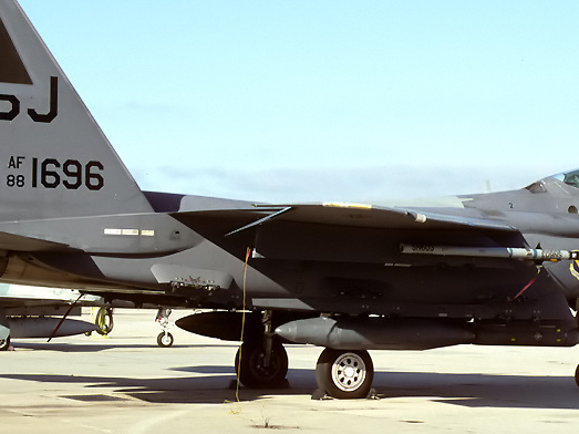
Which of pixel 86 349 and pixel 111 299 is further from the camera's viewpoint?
pixel 86 349

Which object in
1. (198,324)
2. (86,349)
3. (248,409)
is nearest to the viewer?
(248,409)

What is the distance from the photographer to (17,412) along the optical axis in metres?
14.3

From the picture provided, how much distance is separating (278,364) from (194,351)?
12072 mm

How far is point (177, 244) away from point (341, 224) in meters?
2.22

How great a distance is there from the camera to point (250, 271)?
606 inches

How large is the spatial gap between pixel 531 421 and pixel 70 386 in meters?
8.18

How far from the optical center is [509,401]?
16.3 m

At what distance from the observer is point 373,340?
1547 centimetres

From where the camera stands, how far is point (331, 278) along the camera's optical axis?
51.6 ft

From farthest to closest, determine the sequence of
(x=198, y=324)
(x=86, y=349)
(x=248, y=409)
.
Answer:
(x=86, y=349), (x=198, y=324), (x=248, y=409)

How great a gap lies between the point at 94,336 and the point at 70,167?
27.7 metres

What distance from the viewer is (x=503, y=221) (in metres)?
16.0

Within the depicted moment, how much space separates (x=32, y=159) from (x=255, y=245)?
10.3 feet

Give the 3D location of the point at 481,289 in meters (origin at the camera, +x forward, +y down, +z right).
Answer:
(16.11, 1.05, 2.76)

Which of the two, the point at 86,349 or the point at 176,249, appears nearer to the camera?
the point at 176,249

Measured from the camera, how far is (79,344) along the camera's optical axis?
33.7 metres

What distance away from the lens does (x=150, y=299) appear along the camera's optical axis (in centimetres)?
1670

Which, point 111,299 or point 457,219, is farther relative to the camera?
point 111,299

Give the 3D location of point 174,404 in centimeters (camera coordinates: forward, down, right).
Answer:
(1549, 257, -157)

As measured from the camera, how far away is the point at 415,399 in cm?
1637

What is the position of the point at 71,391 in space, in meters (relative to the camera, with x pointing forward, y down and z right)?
(17.65, 2.71, -3.38)

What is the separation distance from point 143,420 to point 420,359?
14021 millimetres
